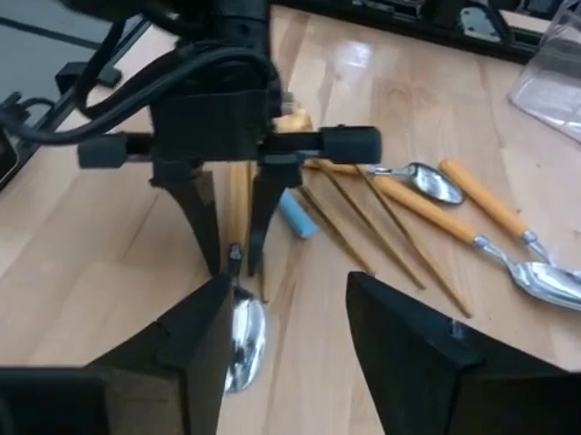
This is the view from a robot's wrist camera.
Prompt: The orange-handled spoon at 243,332 sits on which side of the fingers, left or right?
Response: left

Prompt: how far forward along the approach axis is the orange-handled spoon at 243,332 relative to the finger tips
Use cm. Digits only.
Response: 10.6

Prompt: What's the tool-frame vertical offset between the gripper's line and the orange-handled spoon at 243,332? Use cm. Digits only. Use signs: + is up.
Response: -9.6

